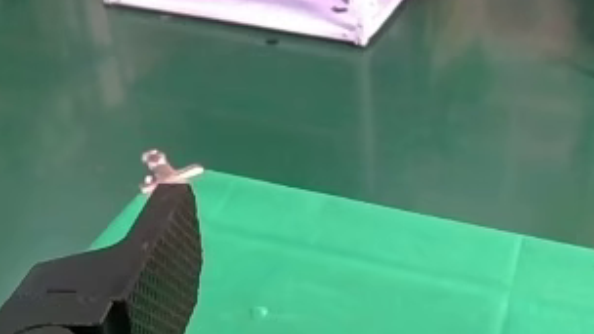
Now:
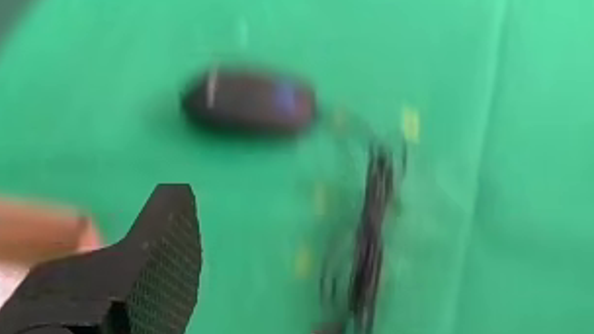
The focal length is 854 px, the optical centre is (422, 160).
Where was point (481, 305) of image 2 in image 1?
out of view
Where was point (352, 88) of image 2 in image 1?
out of view
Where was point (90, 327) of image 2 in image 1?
on the gripper
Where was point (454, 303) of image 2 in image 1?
out of view
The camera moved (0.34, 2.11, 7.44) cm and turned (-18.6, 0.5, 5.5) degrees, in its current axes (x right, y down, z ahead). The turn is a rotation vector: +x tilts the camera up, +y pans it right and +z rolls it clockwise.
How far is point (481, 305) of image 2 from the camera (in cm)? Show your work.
Same point in image 1: out of view, so can't triangulate
Estimated depth: about 56.5 cm
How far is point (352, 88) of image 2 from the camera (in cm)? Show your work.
Same point in image 1: out of view, so can't triangulate
Estimated depth: about 69.0 cm
